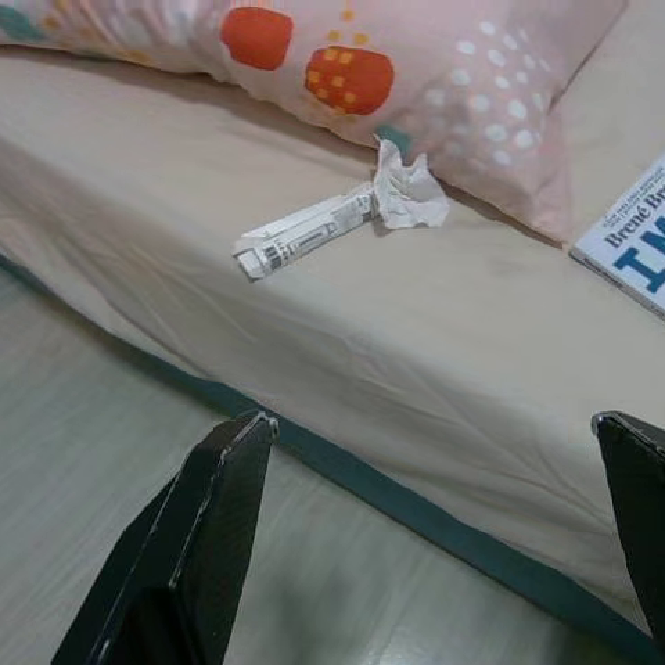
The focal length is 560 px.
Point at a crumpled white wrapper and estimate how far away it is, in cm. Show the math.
Position in the image: (412, 197)
Endpoints: (374, 183), (438, 183)
Span in pixels = 438 - 374 = 64 px
Real span ≈ 5.6 cm
Depth = focal length * real span / span in pixels = 560 * 5.6 / 64 = 49.0 cm
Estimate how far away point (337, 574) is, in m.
0.743
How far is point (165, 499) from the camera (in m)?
0.079
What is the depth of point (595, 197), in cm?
51.4
